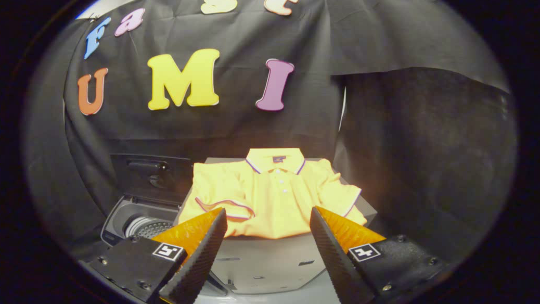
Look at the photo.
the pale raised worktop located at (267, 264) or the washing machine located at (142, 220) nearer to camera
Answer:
the pale raised worktop
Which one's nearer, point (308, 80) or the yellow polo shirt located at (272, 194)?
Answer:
the yellow polo shirt located at (272, 194)
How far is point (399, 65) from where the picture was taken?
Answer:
about 35.0 centimetres
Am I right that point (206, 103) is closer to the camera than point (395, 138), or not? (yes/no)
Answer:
no
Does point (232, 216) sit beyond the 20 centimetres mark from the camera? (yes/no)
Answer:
yes
